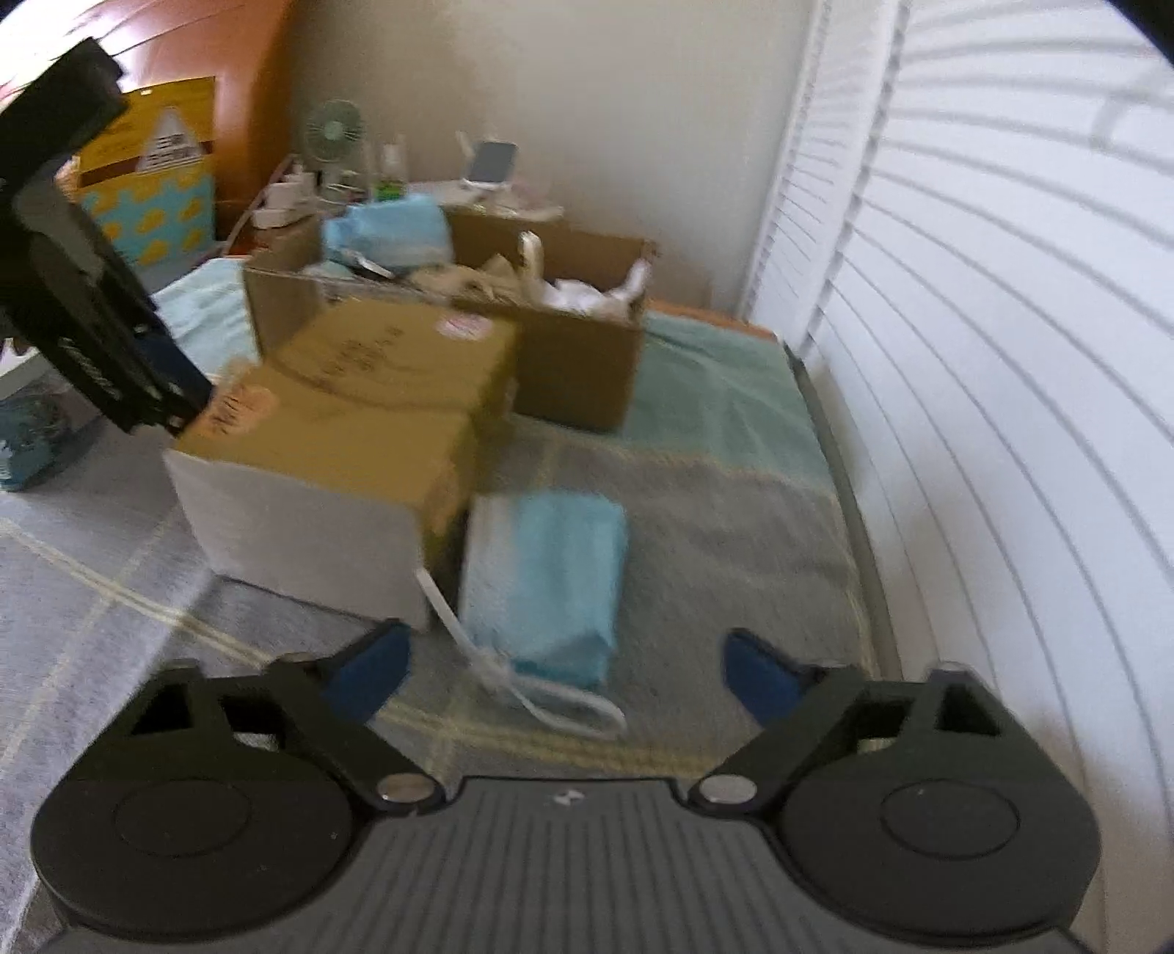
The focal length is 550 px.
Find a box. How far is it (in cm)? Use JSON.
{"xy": [328, 475], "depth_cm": 14.6}
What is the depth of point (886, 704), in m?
0.07
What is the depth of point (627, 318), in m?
0.31
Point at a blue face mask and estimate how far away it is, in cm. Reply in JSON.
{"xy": [544, 558], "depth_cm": 17.3}
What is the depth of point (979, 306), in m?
0.18
